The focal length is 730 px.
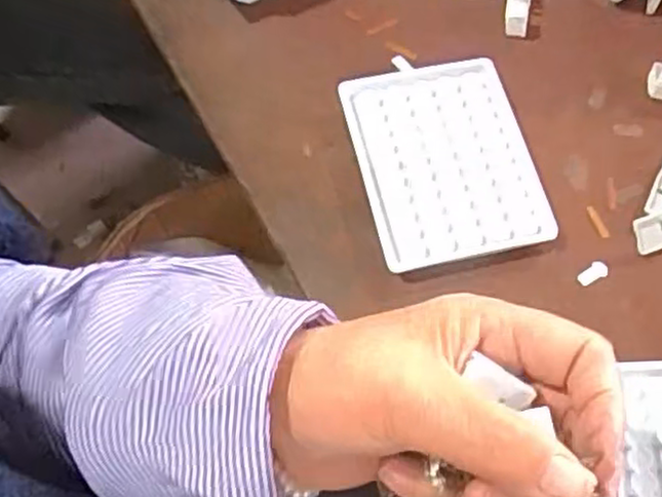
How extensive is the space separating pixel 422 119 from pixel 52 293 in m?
0.228

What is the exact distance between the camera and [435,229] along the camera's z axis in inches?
15.70

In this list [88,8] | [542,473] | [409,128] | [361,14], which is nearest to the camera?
[542,473]

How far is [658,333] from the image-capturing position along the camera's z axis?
1.169 feet

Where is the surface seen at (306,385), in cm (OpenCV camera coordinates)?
(-0.7, 4.5, 24.3)

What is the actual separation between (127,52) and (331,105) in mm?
493

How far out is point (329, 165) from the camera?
1.422 ft

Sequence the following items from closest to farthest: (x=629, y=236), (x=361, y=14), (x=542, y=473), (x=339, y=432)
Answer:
(x=542, y=473) < (x=339, y=432) < (x=629, y=236) < (x=361, y=14)

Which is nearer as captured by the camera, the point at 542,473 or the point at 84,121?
the point at 542,473

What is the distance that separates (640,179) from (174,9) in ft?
1.026

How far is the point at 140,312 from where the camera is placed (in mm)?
282

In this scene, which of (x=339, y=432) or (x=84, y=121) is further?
(x=84, y=121)

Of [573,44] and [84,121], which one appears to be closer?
[573,44]

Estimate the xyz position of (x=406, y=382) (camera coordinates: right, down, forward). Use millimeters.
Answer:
(25, 43, 232)

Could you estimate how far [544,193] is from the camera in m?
0.403

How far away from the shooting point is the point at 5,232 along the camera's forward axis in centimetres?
37.6

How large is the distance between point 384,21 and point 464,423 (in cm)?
33.9

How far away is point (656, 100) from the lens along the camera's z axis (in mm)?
443

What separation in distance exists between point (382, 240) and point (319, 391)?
0.564 feet

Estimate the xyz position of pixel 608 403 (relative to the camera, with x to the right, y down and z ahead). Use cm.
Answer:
(9.0, 5.0, 22.3)

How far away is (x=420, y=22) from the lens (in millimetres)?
490

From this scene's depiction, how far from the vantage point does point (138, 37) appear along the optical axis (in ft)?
2.872

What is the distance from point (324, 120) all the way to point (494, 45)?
12.1cm
